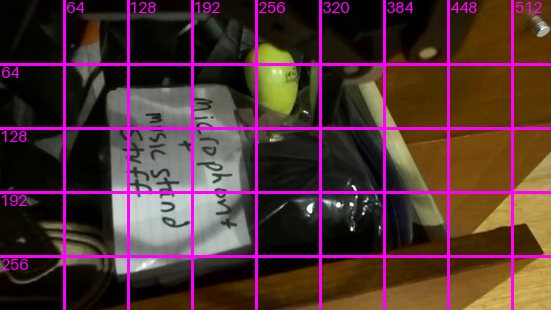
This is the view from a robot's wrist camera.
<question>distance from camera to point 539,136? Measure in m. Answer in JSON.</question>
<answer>{"answer_m": 0.572}</answer>
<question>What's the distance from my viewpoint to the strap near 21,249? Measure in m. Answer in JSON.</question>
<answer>{"answer_m": 0.225}</answer>
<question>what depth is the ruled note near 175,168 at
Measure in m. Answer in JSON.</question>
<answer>{"answer_m": 0.245}</answer>
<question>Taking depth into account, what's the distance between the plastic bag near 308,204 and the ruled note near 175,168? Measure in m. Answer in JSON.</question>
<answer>{"answer_m": 0.080}</answer>
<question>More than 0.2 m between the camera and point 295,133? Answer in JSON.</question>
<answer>{"answer": true}</answer>
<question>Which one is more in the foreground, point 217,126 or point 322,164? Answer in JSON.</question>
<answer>{"answer": "point 322,164"}</answer>
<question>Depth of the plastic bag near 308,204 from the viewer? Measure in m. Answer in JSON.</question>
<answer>{"answer_m": 0.220}</answer>
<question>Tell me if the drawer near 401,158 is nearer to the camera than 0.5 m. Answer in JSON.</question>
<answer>{"answer": true}</answer>
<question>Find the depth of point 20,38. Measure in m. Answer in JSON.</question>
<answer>{"answer_m": 0.095}</answer>
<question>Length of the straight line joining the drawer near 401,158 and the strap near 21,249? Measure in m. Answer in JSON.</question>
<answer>{"answer_m": 0.211}</answer>
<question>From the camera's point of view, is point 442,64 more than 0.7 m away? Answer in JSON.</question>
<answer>{"answer": false}</answer>
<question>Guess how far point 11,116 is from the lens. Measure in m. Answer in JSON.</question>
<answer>{"answer_m": 0.230}</answer>
